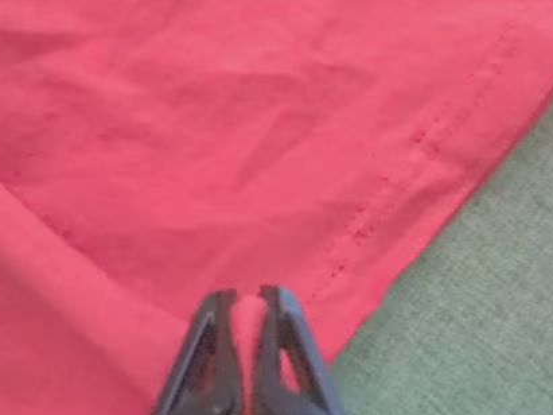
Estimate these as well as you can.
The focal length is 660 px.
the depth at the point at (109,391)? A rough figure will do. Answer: Close to 5 inches.
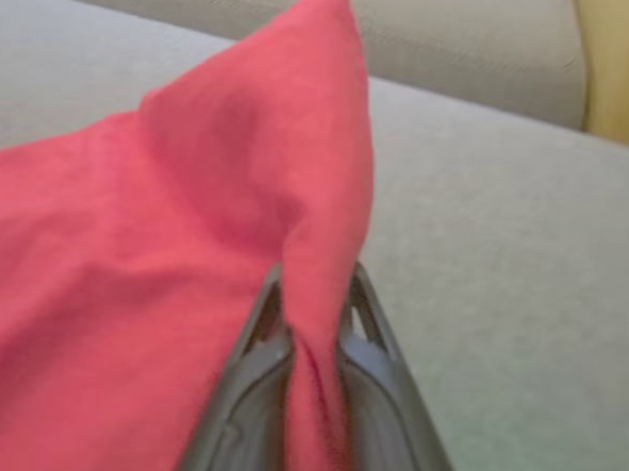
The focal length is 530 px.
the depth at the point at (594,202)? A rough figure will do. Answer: Close to 10 inches.
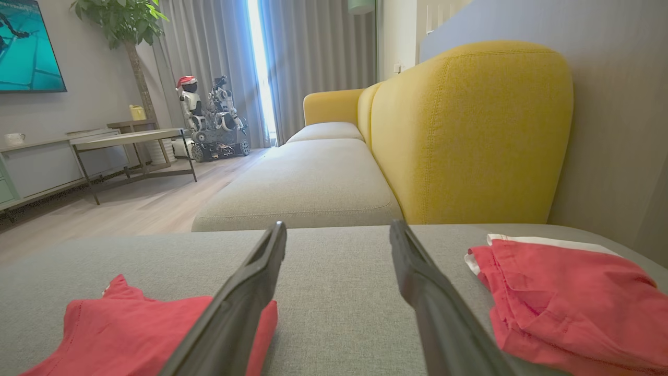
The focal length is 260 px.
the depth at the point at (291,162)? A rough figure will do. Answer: Close to 40 inches.
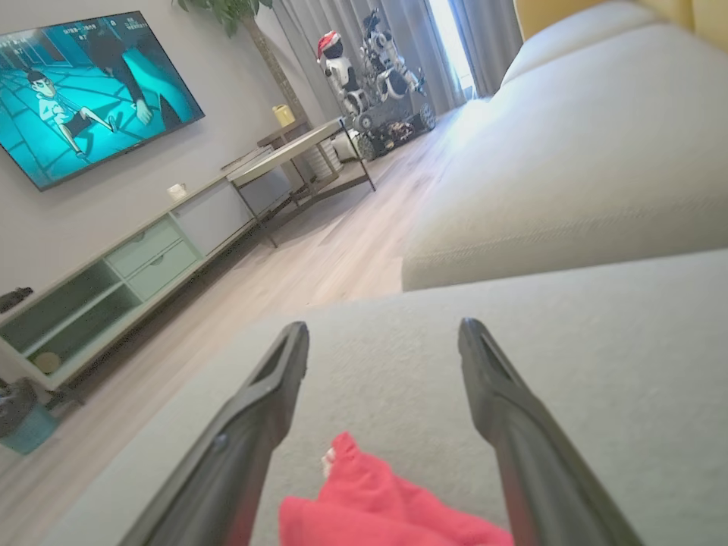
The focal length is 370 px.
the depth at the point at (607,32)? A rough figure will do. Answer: Close to 50 inches.
